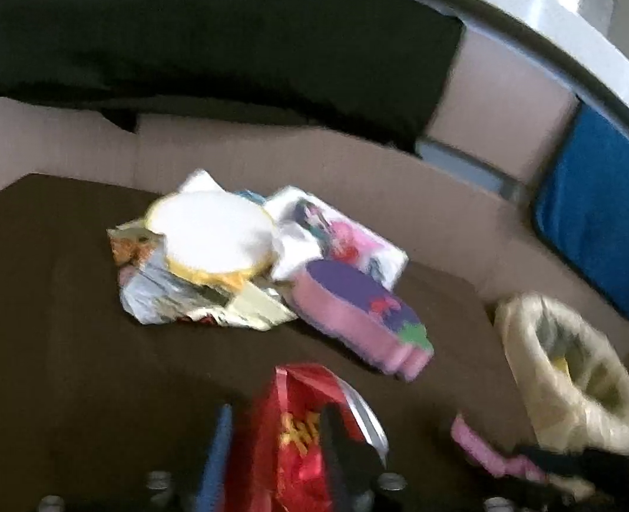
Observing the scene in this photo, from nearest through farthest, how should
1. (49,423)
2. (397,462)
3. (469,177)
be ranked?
(49,423)
(397,462)
(469,177)

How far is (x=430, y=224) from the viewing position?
1.293ft

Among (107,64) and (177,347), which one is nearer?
(177,347)

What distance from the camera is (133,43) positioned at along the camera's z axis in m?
0.273

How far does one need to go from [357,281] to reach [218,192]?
0.145m

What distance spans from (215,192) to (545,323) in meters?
0.427

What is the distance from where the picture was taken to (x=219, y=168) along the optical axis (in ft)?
1.224

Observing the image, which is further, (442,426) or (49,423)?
(442,426)

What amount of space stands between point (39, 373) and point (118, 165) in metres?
0.284

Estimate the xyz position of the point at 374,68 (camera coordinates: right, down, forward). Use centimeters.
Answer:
(5.9, -17.3, 29.9)

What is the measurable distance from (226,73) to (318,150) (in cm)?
12.1

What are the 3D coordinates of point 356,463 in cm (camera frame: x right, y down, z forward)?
(1.2, 5.3, 8.3)

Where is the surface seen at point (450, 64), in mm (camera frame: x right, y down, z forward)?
(133, -186, 295)

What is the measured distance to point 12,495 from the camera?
94 millimetres

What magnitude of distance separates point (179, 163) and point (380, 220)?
22.9cm

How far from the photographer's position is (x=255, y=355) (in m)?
0.224

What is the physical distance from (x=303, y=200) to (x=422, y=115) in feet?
0.476

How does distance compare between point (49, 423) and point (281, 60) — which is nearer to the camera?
point (49, 423)

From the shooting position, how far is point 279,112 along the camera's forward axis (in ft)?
1.079

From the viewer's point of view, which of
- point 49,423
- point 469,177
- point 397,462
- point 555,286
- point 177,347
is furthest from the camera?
point 555,286

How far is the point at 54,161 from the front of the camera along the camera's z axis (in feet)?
1.181

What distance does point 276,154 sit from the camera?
365 mm

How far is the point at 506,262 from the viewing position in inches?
16.05
